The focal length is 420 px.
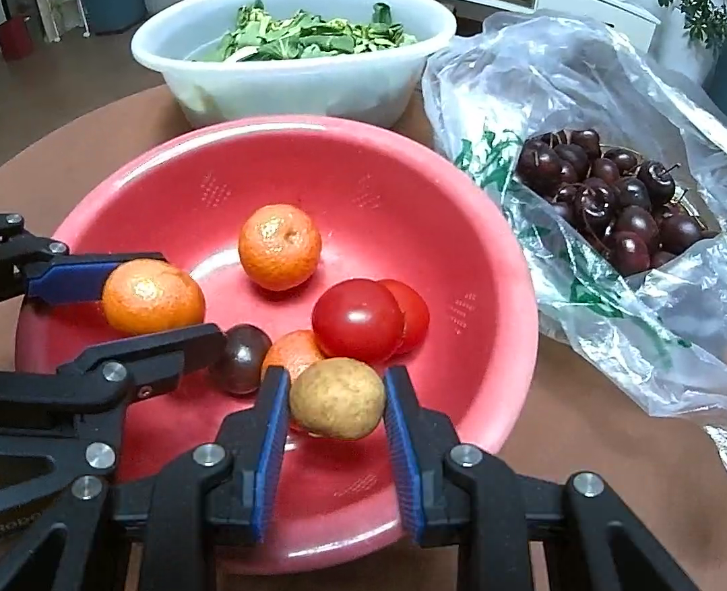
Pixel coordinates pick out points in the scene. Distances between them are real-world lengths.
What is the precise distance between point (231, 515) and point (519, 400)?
0.086 m

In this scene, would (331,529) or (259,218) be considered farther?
(259,218)

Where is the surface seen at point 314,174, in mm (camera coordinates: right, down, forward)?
(-25, -61, 202)

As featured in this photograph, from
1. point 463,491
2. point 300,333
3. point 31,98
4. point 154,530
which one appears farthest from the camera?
point 31,98

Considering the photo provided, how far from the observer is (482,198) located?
0.164 meters

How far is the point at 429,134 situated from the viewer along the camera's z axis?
0.285 metres

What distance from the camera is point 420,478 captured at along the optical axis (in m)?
0.075

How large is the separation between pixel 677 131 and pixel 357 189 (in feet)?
0.670

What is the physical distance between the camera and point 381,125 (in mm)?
265

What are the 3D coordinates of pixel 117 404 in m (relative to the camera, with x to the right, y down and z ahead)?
(-0.062, 0.029, 0.089)

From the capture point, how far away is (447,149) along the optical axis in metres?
0.188

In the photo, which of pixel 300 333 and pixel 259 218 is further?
pixel 259 218

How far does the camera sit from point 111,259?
132 millimetres

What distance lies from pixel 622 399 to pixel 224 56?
330mm

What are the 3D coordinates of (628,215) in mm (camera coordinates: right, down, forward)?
(148, -42, 192)

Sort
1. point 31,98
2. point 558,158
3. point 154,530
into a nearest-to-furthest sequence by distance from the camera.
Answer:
point 154,530 < point 558,158 < point 31,98

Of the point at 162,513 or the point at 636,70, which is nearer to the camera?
the point at 162,513

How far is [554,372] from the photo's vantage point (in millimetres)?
184

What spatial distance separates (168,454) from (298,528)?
74 mm

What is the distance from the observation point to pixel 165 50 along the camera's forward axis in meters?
0.246

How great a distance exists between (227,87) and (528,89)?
0.168m

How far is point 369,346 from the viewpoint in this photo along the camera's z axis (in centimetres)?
13.7

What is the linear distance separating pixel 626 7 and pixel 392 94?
167.5 centimetres
